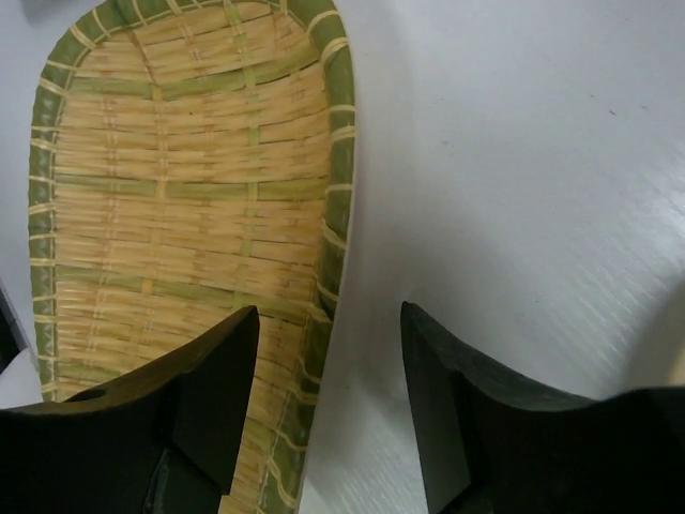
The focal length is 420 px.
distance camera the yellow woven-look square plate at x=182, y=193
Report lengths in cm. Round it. I'd say 19 centimeters.
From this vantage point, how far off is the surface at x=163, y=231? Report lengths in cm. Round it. I'd say 20 centimeters.
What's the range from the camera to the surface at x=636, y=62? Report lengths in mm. Close to 126 millimeters.
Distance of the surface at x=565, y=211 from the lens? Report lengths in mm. Somewhere near 135 millimeters.
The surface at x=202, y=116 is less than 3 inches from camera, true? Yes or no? no
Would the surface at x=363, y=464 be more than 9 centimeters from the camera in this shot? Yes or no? yes
